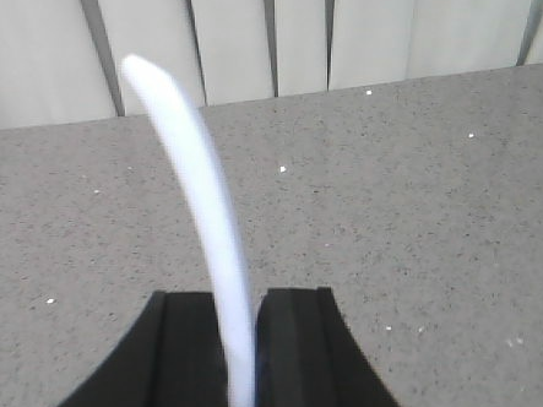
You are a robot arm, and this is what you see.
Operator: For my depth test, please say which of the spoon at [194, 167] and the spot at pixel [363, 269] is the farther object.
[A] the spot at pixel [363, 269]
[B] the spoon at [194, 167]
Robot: A
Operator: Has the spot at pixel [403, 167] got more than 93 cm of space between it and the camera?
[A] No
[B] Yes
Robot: A
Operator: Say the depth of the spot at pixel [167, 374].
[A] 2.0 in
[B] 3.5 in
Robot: B
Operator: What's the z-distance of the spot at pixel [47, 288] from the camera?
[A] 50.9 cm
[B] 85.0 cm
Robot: A
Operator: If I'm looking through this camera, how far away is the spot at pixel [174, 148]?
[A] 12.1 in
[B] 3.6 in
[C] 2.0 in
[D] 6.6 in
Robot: B
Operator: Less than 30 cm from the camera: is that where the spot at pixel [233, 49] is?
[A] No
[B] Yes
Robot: A
